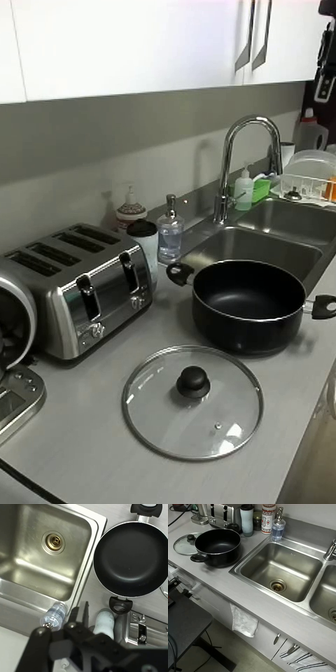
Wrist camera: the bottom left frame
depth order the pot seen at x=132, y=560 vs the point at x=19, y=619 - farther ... The point at x=19, y=619.
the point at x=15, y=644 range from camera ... 80 centimeters.
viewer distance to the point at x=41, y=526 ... 86 centimeters.
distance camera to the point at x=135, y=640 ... 59 centimeters.
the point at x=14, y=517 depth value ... 83 centimeters.
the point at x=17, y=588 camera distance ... 83 centimeters.
